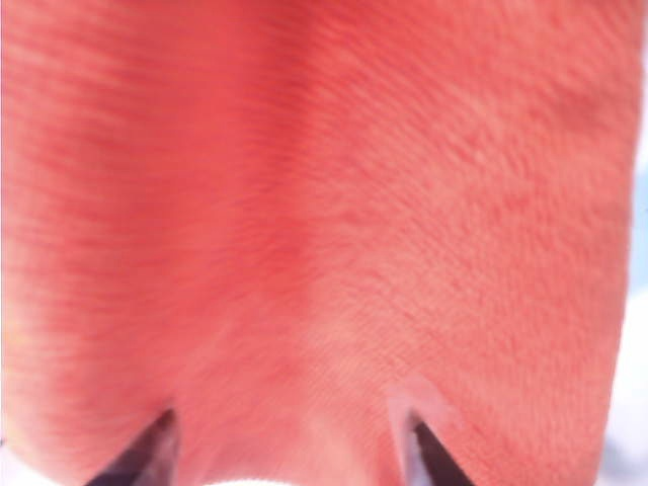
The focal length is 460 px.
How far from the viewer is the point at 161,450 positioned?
8.6 centimetres

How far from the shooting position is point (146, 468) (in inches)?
3.14

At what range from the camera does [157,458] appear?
8.4cm

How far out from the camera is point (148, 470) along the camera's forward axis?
0.08 meters
